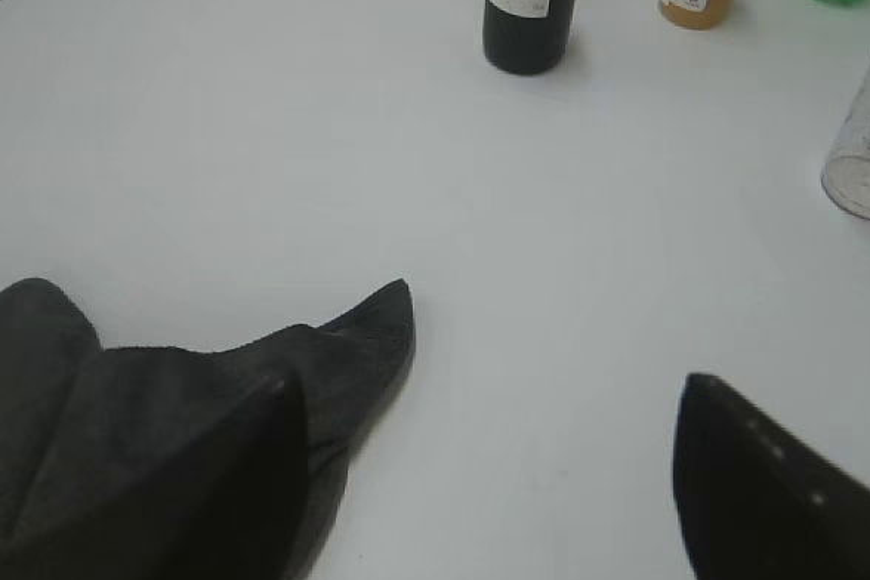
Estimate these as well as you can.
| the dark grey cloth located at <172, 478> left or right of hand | Left |
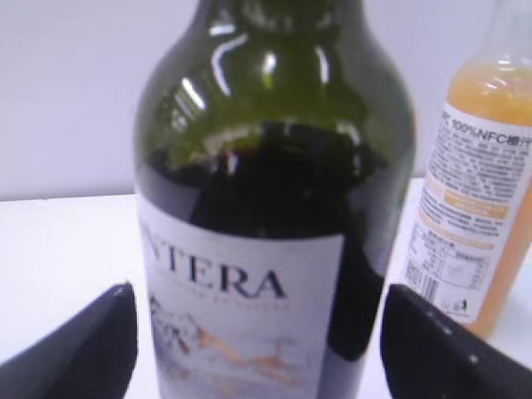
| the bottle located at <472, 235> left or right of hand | Right |
